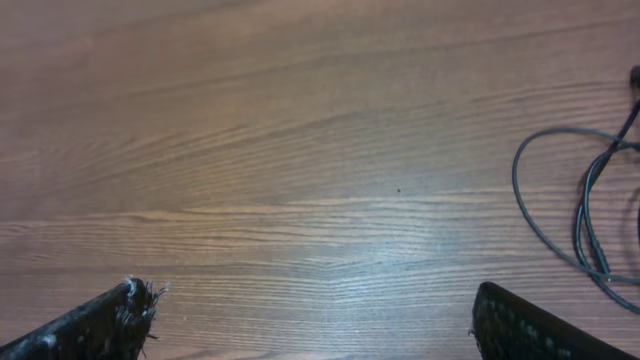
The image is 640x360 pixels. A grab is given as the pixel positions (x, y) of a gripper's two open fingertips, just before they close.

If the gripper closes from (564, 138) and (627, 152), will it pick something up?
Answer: No

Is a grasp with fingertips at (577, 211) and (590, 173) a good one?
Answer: No

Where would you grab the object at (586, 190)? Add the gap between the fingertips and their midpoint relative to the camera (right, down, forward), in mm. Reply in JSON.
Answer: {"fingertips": [[567, 183], [604, 192]], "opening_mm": 31, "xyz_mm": [270, 9, 323]}

